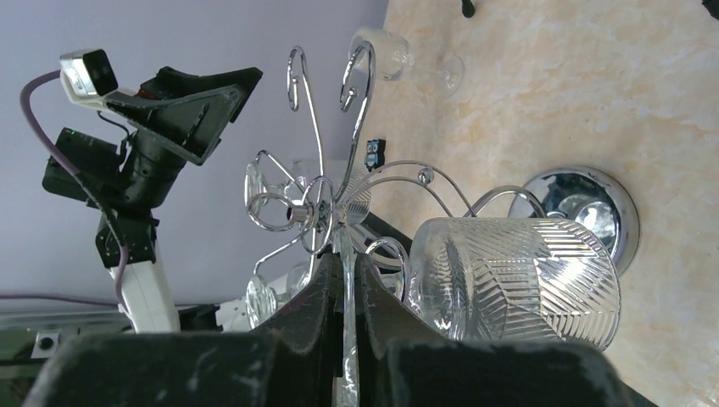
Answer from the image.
Looking at the spot at pixel [565, 333] and the spot at pixel [59, 298], the camera sits closer to the spot at pixel [565, 333].
Of the spot at pixel [45, 293] and the spot at pixel [466, 45], nearest the camera position is the spot at pixel [466, 45].
The estimated depth of the spot at pixel [25, 56] from the camera is 23.9 inches.
The distance from the camera to the spot at pixel [291, 262] is 38.0 inches.
The distance from the camera to the spot at pixel [503, 292] comes out to 6.0 inches.
